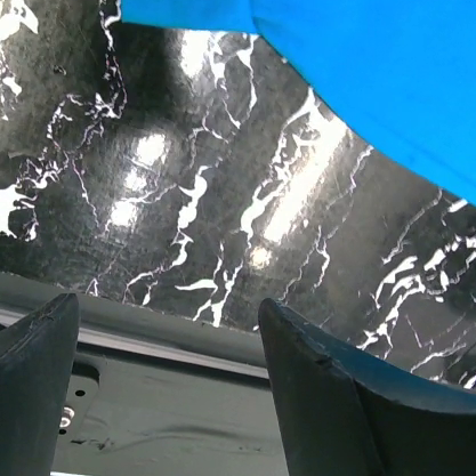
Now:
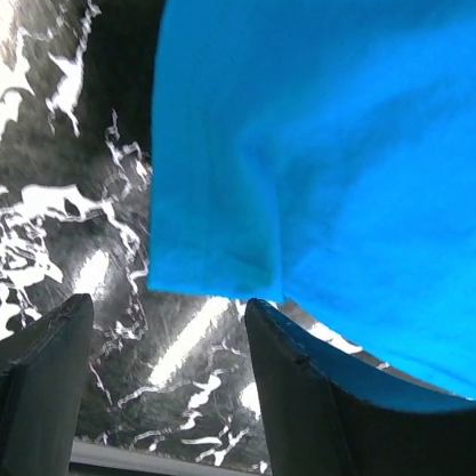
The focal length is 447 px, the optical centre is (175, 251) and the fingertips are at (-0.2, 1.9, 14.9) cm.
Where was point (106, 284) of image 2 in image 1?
[82, 36]
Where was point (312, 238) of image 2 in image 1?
out of view
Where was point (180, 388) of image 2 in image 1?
[166, 196]
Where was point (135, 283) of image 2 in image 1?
[110, 33]
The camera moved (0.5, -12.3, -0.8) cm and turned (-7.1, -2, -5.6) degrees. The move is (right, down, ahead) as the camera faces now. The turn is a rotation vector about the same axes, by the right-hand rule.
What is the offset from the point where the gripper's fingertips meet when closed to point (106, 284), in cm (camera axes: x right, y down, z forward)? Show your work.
In image 1: (82, 36)
Lens distortion: small
With the camera's turn undone = (82, 36) rotated by (7.1, 2, 5.6) degrees = (118, -43)
Disparity in y = -43 - 284 = -327 px
Pixels from centre = -43 - 251 = -294 px
Depth = (focal length * move down - pixels from centre * move ahead) / disparity = (447 * (-12.3) - (-294) * (-0.8)) / (-327) = (-5498.1 - 235.2) / (-327) = -5733.3 / (-327) = 17.5 cm
Right of the camera = (x - centre x) * depth / focal length = (106 - 175) * 17.5 / 447 = -2.7 cm
Down from the camera = (y - centre y) * depth / focal length = (284 - 251) * 17.5 / 447 = 1.3 cm
Offset = (right, down, depth) - fingertips = (-2.7, 1.3, 17.5) - (-0.2, 1.9, 14.9) = (-2.5, -0.6, 2.6) cm
Would the fingertips close on that exact spot? no
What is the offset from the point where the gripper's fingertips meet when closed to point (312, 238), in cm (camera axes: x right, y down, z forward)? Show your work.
In image 1: out of view, so can't triangulate
Depth: about 14.9 cm
Right of the camera = (x - centre x) * depth / focal length = (312 - 175) * 14.9 / 447 = 4.6 cm
Down from the camera = (y - centre y) * depth / focal length = (238 - 251) * 14.9 / 447 = -0.4 cm
Offset = (right, down, depth) - fingertips = (4.6, -0.4, 14.9) - (-0.2, 1.9, 14.9) = (4.8, -2.3, 0.0) cm
Would the fingertips close on that exact spot? no
